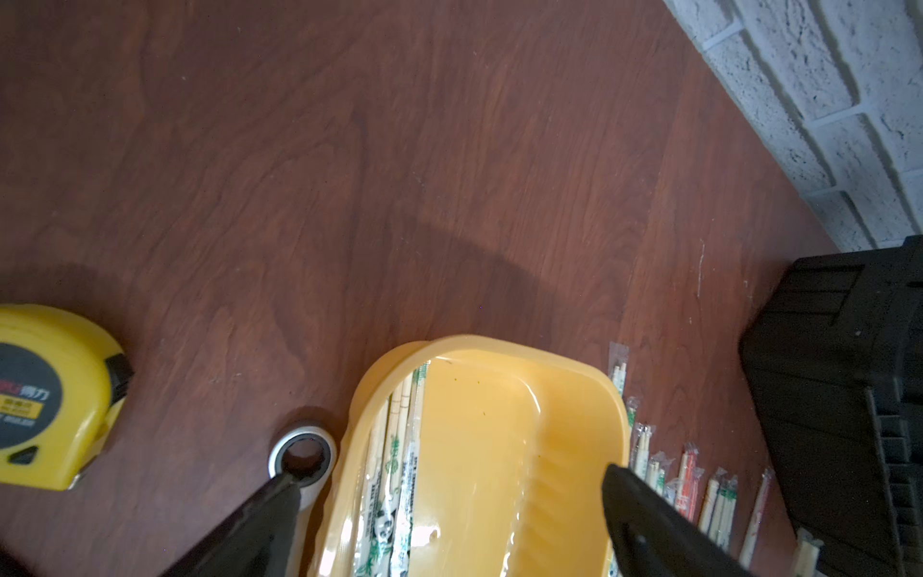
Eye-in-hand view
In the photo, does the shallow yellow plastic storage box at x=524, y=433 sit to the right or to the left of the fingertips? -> right
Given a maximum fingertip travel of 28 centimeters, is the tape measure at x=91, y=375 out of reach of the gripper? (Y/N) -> N
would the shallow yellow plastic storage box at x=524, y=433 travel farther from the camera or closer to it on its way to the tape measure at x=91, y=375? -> closer
